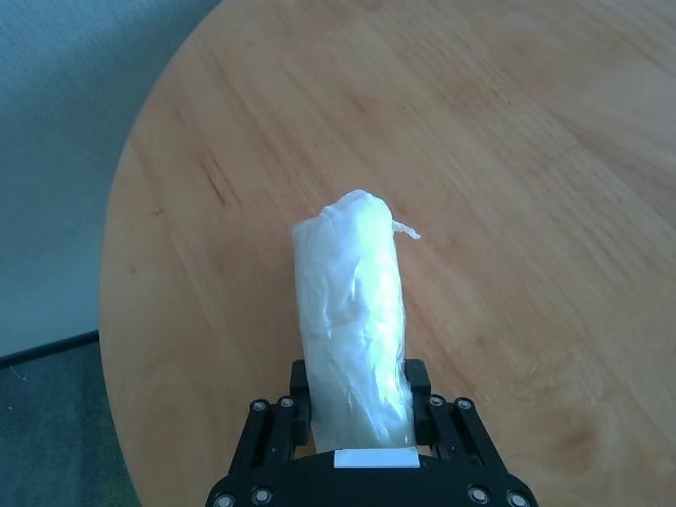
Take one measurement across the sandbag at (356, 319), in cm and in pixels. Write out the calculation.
Physical size: about 4.0 cm
Edges: (300, 323), (404, 317)
Size in the image = sqrt((404 - 300)^2 + (323 - 317)^2) = 104 px
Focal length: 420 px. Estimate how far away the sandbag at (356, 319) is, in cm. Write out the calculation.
Depth = focal length * physical size / size in the image = 420 * 4.0 / 104 = 16.2 cm
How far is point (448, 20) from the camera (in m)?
0.28
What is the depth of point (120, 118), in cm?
47.2
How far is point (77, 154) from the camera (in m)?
0.50
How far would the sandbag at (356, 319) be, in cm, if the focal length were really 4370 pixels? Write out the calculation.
Depth = focal length * physical size / size in the image = 4370 * 4.0 / 104 = 168.1 cm
